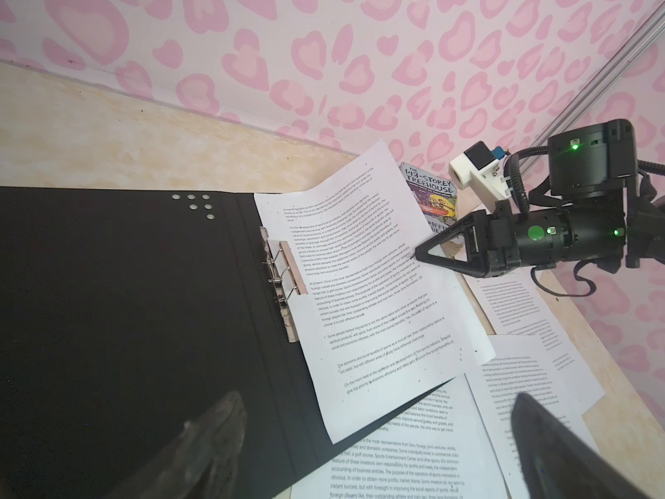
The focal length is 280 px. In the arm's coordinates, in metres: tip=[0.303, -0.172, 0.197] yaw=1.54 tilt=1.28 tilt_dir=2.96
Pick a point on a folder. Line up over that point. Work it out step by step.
Folder: at (115, 302)
Going straight down, the gripper lands at: (257, 487)
Gap right in the picture ≈ -0.147 m
Gap up in the picture ≈ 0.109 m
Picture right, in the arm's axes = (cos(yaw), sin(yaw)) = (cos(1.54), sin(1.54)) = (0.031, 1.000)
Picture up, in the arm's axes = (-sin(yaw), cos(yaw)) = (-1.000, 0.031)
Move = gap right * picture right + gap up * picture up = -0.147 * (0.031, 1.000) + 0.109 * (-1.000, 0.031) = (-0.114, -0.144) m
New position = tip + move = (0.303, -0.172) + (-0.114, -0.144) = (0.189, -0.316) m
Length of the move = sqrt((-0.114)^2 + (-0.144)^2) = 0.184 m
Lined up before moving (within 0.02 m)? 0.184 >= 0.02, so no
